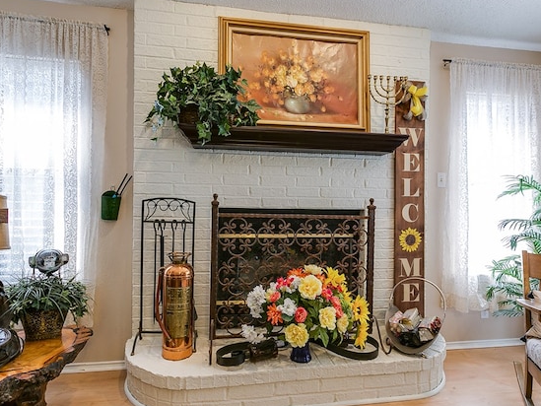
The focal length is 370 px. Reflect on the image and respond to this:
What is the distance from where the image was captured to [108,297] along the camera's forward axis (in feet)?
8.44

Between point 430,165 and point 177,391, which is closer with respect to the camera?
point 177,391

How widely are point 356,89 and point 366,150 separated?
499mm

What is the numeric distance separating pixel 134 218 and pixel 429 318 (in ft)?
6.60

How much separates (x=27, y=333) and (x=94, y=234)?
0.74 meters

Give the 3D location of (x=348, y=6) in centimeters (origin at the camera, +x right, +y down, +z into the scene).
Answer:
(54, -137, 255)

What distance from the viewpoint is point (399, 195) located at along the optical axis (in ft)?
9.12

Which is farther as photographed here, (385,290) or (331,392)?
(385,290)

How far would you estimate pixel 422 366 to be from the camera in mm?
2228

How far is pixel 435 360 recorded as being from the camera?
7.46ft

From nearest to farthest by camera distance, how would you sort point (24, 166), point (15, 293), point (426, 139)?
point (15, 293)
point (24, 166)
point (426, 139)

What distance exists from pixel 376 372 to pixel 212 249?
122cm

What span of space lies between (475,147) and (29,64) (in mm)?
3360

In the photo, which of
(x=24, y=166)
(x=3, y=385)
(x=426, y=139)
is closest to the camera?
(x=3, y=385)

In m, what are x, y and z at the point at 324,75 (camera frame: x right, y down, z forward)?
(0.39, -0.93, 2.68)

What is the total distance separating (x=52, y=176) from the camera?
241cm

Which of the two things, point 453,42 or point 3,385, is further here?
point 453,42

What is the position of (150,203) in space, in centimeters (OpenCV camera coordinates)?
(-82, 0, 247)

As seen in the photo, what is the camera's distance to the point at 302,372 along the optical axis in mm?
2075

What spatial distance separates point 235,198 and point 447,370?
194cm

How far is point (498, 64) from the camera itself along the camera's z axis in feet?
10.0

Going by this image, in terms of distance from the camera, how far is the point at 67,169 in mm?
2430

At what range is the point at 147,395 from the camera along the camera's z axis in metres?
2.02
